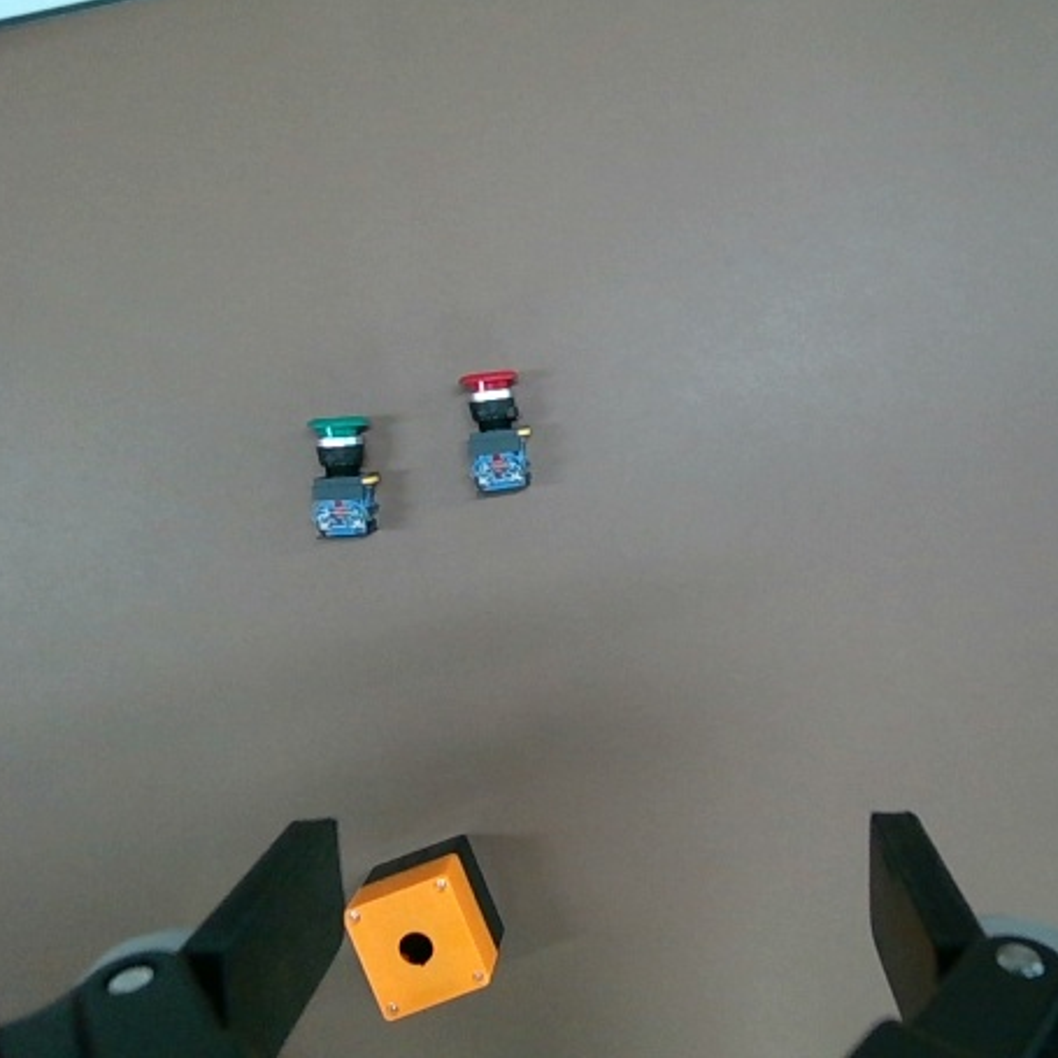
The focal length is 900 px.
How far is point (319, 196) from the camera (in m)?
0.594
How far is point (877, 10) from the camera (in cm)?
59.1
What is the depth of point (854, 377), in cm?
60.8
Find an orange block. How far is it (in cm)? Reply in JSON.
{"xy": [424, 928], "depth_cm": 56.4}
